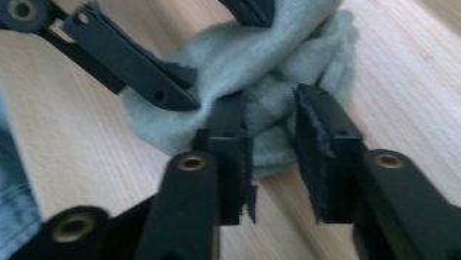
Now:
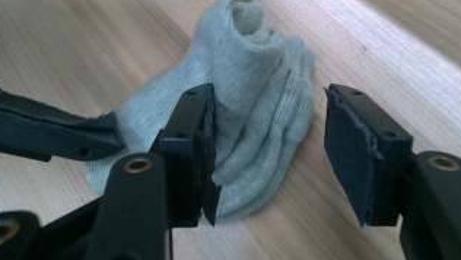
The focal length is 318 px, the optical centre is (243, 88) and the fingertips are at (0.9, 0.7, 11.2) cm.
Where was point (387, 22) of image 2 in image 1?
[452, 34]
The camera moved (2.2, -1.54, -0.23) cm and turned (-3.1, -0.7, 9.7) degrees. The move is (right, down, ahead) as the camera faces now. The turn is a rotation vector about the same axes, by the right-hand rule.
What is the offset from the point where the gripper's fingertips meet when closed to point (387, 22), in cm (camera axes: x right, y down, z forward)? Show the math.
In image 1: (452, 34)
Lens distortion: small
Corrected for the turn = (452, 34) rotated by (3.1, 0.7, -9.7) degrees = (447, -20)
Shift in x = 447 − 387 = 60 px
Pixels from centre = 447 − 243 = 204 px
Depth = (focal length × move right − pixels from centre × move ahead) / shift = (318 × 2.2 − 204 × (-0.23)) / 60 = (699.6 − (-46.92)) / 60 = 746.52 / 60 = 12.4 cm
Right of the camera = (x − centre x) × depth / focal length = (387 − 243) × 12.4 / 318 = 5.6 cm
Down from the camera = (y − centre y) × depth / focal length = (22 − 88) × 12.4 / 318 = -2.6 cm
From the fingertips = (right, down, depth) − fingertips = (5.6, -2.6, 12.4) − (0.9, 0.7, 11.2) = (4.7, -3.3, 1.2) cm
Is that point where the fingertips would close? no
